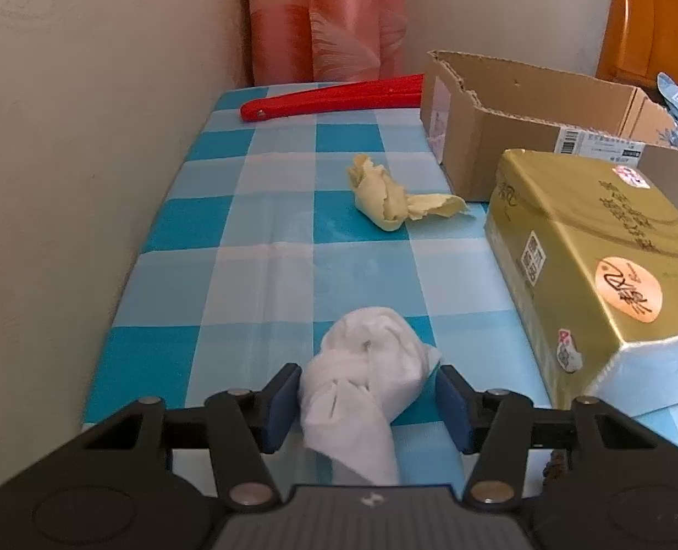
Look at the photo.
1. What distance is the worktop at (244, 237) from the camera at (centimetres)? Digits only.
24.2
2. Roughly how far is the torn cardboard box at (536, 121) from the worktop at (244, 237) in the actual scene (centimetres)? Digits only.
19.1
3. Which one is more in the foreground, the surface at (545, 444) or the torn cardboard box at (536, 121)?
surface at (545, 444)
4. Quick one: depth of the crumpled white cloth at (363, 379) (centimetres)? Digits only.
13.0
5. How much distance separates the camera from the surface at (434, 43) (centimetres)? Digits only.
100.1
6. How far away from the viewer does the shiny gold box at (602, 264) sit (centimetres)? Digits only.
13.0
7. Depth reading at the wrinkled yellow rag at (396, 195) (centimetres)? Digits only.
23.1
